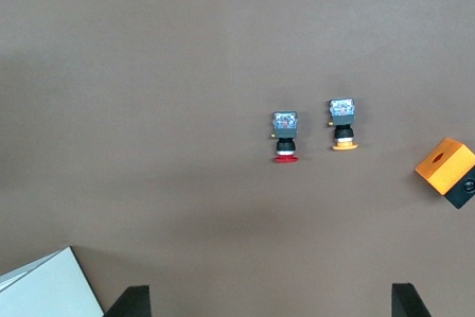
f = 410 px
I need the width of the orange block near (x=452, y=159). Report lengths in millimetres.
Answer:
I'd say 69 mm.
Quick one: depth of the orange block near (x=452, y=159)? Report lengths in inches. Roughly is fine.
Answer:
Depth: 23 in.
